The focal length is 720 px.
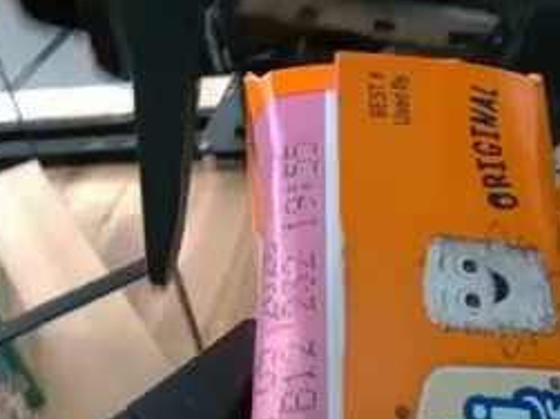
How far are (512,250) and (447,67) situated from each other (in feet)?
0.082

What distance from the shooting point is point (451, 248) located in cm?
8.0

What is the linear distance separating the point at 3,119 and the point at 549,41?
0.767 m

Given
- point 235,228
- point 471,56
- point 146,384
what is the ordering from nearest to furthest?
point 471,56, point 146,384, point 235,228

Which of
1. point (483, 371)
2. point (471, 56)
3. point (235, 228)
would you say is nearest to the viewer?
point (483, 371)

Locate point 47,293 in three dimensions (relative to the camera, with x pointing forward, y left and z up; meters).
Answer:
(0.508, 0.159, -0.058)

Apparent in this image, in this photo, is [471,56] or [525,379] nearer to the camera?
[525,379]

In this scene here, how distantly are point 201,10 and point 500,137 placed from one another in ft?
0.354

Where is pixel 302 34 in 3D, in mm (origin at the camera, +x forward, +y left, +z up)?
(193, -6, 46)

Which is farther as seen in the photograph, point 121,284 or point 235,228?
point 235,228

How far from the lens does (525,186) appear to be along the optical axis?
8.6 cm

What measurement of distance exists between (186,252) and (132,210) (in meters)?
0.093

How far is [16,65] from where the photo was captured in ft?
11.710

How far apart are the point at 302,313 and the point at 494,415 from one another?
22mm

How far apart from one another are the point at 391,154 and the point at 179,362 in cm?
43.1

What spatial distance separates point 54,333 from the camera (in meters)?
0.472

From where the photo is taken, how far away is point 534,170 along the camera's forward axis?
0.286ft

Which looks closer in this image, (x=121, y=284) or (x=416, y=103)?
(x=416, y=103)

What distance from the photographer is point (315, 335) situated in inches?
2.99

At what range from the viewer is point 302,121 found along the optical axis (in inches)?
3.47

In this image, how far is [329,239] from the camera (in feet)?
0.264

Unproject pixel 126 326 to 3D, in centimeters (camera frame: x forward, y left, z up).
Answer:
(46.8, 9.8, -7.5)

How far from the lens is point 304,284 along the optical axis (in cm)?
7.9
